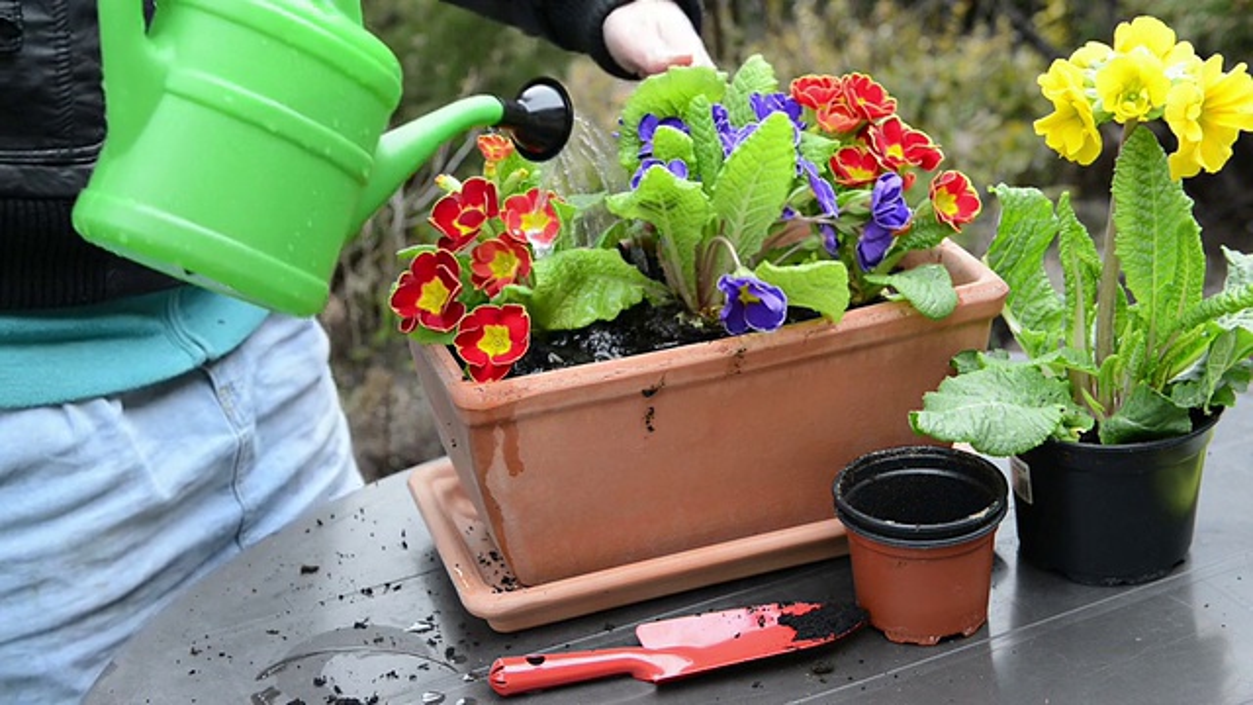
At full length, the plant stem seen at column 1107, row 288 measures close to 0.18 m.
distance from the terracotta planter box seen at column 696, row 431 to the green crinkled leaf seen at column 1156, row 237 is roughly 0.30 m
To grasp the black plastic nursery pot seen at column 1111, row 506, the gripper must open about 0.11 m.
